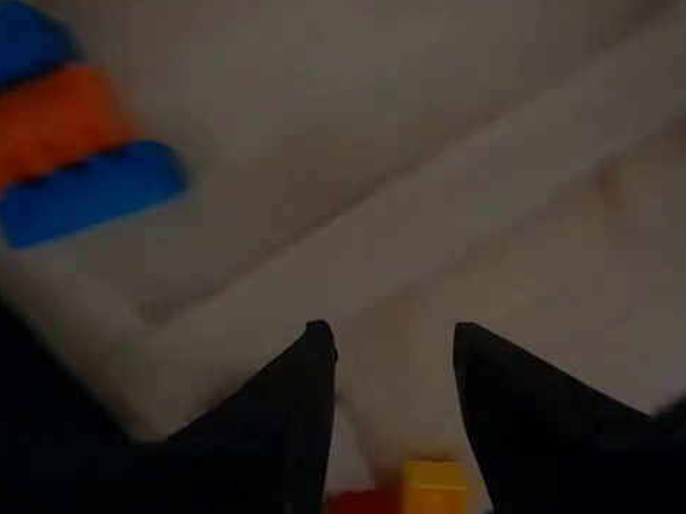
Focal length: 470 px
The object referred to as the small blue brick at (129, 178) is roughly 0.07 m long.
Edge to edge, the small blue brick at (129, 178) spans 0.02 m.
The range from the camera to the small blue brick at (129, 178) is 0.17 m.
